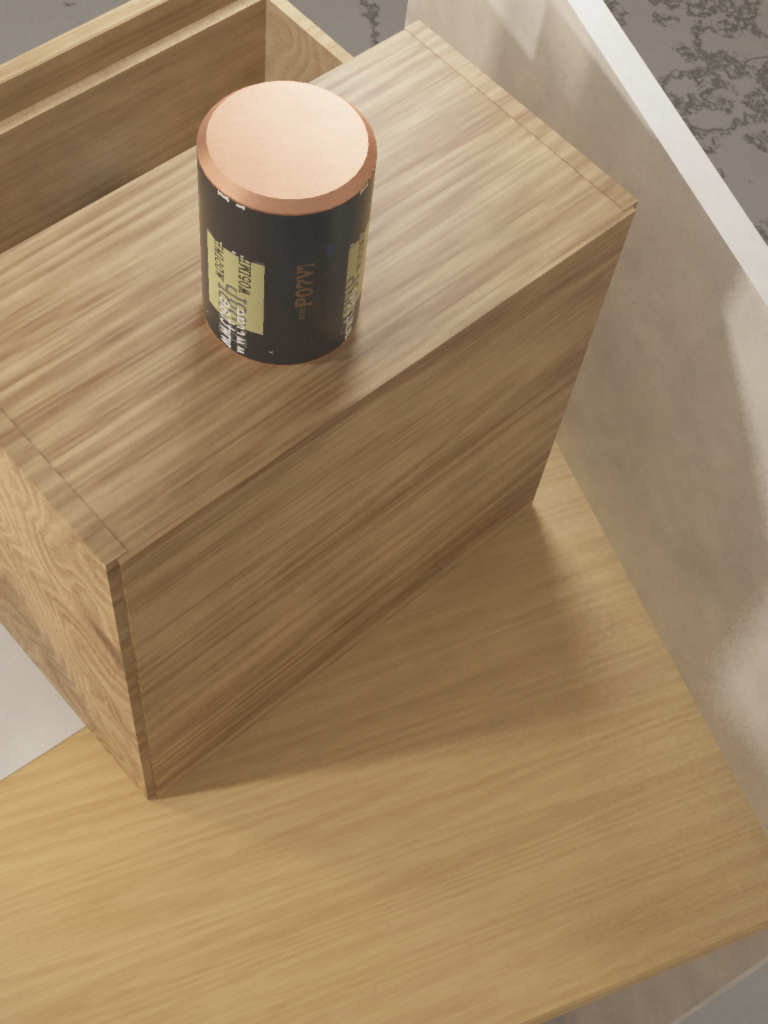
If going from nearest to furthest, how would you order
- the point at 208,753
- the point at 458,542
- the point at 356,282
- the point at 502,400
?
1. the point at 356,282
2. the point at 502,400
3. the point at 208,753
4. the point at 458,542

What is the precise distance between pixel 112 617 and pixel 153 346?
0.414 feet

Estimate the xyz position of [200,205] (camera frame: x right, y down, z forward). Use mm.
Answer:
(-77, -129, 584)

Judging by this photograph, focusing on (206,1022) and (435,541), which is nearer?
(206,1022)

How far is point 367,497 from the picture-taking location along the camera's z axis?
28.84 inches

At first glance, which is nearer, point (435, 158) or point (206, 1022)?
point (435, 158)

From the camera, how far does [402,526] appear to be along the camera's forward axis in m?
0.806

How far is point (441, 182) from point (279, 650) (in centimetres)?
28.3

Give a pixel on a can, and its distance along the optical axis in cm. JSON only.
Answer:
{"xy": [284, 220], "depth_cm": 55.3}

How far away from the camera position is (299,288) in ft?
1.940

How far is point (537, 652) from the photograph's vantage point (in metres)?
0.920

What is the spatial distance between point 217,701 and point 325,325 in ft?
0.878

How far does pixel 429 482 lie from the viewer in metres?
0.785

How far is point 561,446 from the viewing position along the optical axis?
99.9 cm

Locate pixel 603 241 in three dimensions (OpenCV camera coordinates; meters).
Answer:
(0.112, -0.139, 0.711)

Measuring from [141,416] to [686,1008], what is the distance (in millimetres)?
718

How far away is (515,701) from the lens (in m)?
0.901

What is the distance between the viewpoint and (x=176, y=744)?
0.797 metres
